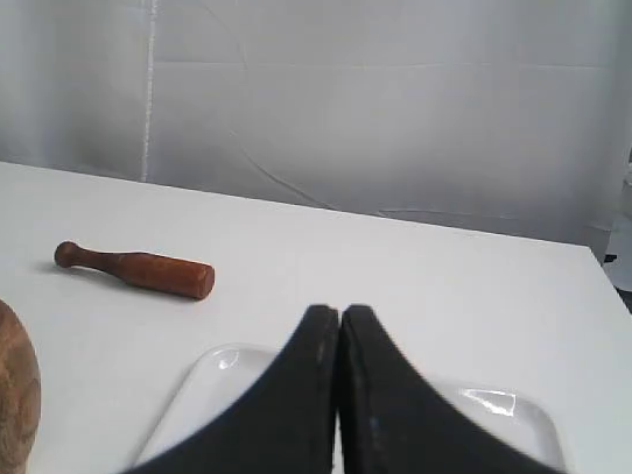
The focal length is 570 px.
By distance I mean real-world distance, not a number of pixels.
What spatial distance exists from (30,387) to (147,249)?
0.997 feet

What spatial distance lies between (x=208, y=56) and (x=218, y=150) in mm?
130

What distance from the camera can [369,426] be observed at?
0.07 meters

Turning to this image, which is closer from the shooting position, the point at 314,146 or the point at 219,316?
the point at 219,316

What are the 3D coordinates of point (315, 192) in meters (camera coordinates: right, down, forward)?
(-0.001, -0.064, 0.828)

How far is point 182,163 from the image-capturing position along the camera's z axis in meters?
0.83

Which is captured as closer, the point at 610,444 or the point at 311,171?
the point at 610,444

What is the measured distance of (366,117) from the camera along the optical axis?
771mm

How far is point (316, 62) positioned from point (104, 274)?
1.272 ft

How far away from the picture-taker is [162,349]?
1.489ft

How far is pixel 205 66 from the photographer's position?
0.77 m

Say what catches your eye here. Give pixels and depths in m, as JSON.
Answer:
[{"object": "tray", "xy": [222, 372], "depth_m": 0.437}]

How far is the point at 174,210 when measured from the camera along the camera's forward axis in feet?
2.26

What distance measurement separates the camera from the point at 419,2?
70.1 centimetres

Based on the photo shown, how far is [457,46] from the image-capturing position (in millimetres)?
715

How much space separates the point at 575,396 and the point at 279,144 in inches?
19.81

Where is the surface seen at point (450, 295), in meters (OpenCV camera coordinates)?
(0.134, 0.058, 0.572)

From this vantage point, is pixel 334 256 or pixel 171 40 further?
pixel 171 40
